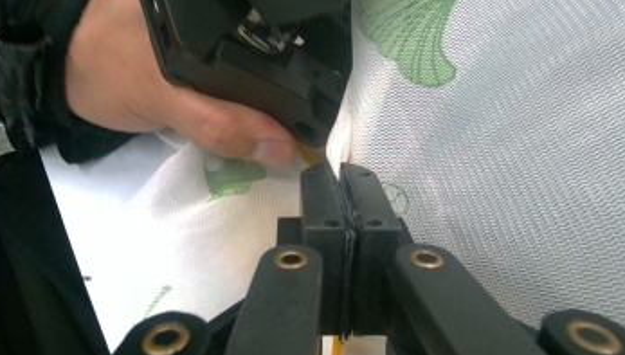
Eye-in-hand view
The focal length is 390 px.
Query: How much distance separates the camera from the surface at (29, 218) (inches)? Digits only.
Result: 10.4
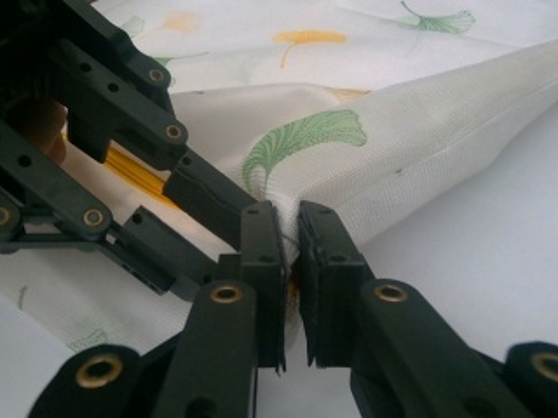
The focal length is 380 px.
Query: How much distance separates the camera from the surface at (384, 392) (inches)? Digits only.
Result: 2.6
